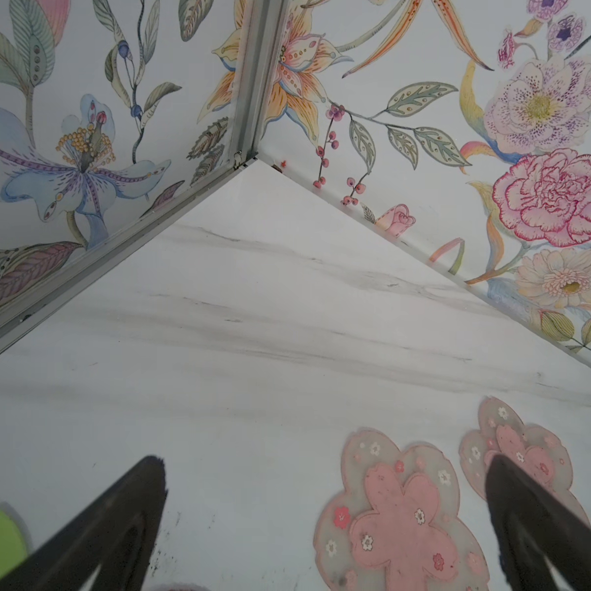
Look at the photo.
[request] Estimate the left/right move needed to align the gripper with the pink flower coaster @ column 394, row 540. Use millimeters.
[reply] 59mm right
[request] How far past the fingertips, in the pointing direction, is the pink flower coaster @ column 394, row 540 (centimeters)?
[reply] 9.5cm
